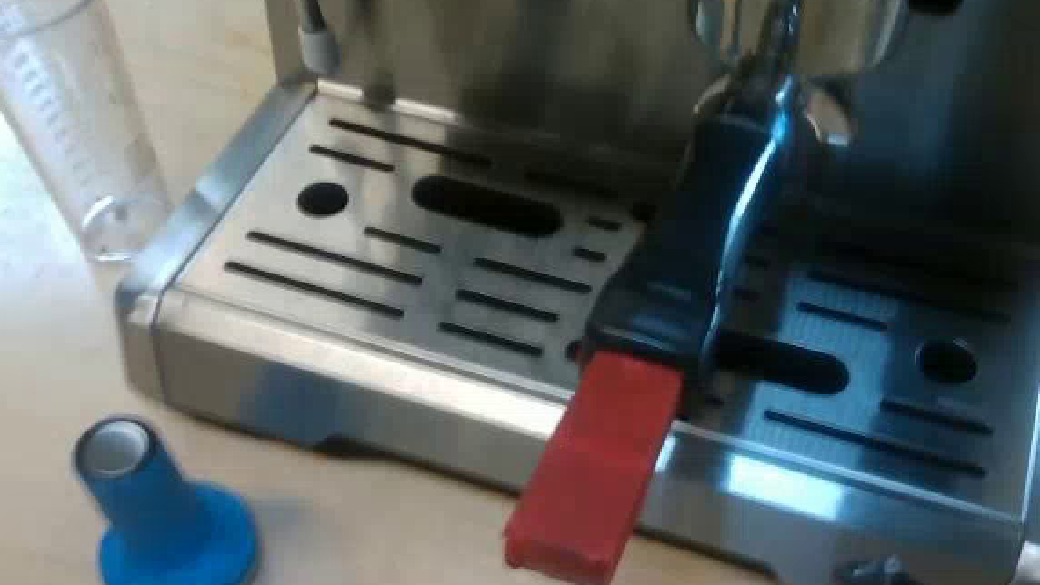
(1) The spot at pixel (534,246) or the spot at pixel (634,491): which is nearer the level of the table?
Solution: The spot at pixel (534,246).
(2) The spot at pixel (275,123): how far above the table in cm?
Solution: Approximately 6 centimeters.
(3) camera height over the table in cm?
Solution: Approximately 34 centimeters.
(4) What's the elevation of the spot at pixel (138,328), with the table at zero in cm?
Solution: Approximately 5 centimeters.
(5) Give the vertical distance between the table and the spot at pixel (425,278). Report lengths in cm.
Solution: Approximately 6 centimeters.
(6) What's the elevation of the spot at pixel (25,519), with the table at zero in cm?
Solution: Approximately 0 centimeters.
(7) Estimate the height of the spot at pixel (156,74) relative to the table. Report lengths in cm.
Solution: Approximately 0 centimeters.
